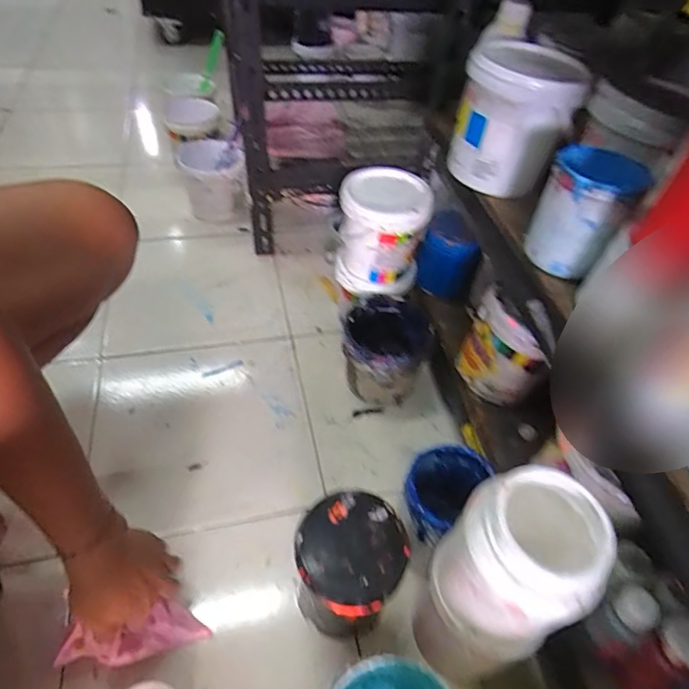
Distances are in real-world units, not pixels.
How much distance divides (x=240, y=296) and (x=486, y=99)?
544 mm

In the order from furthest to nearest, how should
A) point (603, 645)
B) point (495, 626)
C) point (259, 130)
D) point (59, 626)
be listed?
point (259, 130)
point (59, 626)
point (603, 645)
point (495, 626)

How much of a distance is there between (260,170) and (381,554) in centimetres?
66.3

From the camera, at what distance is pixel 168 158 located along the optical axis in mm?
1142

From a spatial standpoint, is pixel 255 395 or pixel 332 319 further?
pixel 332 319

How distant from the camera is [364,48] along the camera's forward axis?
134.6cm

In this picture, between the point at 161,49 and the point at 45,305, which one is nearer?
the point at 45,305

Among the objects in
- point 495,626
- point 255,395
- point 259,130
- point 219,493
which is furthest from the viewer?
point 259,130

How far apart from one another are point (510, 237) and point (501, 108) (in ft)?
0.408

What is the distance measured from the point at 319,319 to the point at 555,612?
1.964ft

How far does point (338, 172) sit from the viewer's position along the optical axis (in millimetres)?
998

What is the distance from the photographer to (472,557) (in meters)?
0.345

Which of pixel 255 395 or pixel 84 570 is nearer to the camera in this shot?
pixel 84 570

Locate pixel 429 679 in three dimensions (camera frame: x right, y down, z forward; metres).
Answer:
(0.071, 0.279, 0.405)

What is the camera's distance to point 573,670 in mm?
458

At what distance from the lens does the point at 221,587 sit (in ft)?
1.814

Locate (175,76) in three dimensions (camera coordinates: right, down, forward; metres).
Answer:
(-0.436, -0.690, 1.250)

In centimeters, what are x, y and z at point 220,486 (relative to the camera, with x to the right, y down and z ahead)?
(-16.2, 18.5, 63.4)

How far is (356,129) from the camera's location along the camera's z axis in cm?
131.1

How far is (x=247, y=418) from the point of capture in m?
0.703

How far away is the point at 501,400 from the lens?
2.065 ft

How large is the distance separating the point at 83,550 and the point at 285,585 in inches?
9.93

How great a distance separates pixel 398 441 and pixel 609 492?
309 mm
